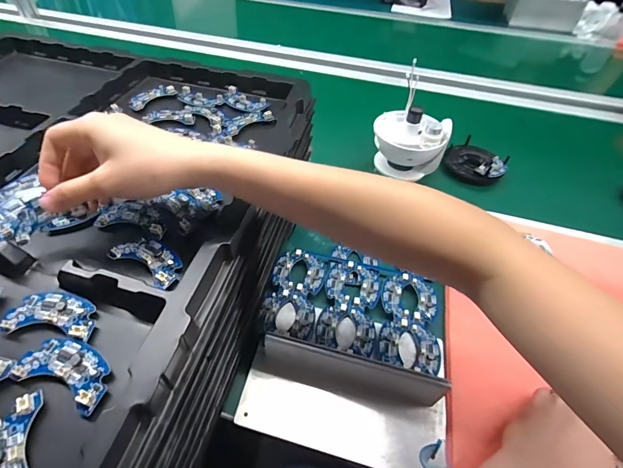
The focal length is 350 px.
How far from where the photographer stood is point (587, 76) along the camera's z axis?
1.370m

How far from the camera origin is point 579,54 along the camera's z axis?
4.207ft

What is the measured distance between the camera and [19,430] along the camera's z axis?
0.197 m

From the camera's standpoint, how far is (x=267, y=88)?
0.457m

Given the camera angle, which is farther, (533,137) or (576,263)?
(533,137)

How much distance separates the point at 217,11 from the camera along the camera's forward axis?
4.744 ft

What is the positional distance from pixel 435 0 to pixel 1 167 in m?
1.692

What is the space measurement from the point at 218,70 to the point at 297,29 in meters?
1.227

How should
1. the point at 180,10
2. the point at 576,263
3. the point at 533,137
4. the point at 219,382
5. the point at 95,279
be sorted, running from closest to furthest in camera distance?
the point at 95,279 < the point at 219,382 < the point at 576,263 < the point at 533,137 < the point at 180,10

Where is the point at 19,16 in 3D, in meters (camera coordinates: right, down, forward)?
(-0.928, -0.690, 0.996)

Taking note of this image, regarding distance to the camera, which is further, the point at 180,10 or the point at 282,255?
the point at 180,10

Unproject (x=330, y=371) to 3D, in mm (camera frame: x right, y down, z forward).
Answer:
(18, 135, 352)

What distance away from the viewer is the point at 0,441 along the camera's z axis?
19.3 centimetres

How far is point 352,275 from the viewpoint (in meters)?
0.458

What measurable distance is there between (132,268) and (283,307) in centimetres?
18.5

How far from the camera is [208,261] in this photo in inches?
10.11

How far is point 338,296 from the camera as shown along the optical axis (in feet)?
1.413

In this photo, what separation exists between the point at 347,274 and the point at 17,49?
0.612 m

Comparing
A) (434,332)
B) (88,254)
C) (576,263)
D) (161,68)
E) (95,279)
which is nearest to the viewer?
(95,279)

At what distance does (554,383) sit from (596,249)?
15.70 inches

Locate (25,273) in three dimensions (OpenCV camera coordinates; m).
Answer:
(-0.228, 0.031, 0.263)

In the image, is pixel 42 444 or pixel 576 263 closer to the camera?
pixel 42 444

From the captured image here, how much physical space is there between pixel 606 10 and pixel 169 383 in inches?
69.63
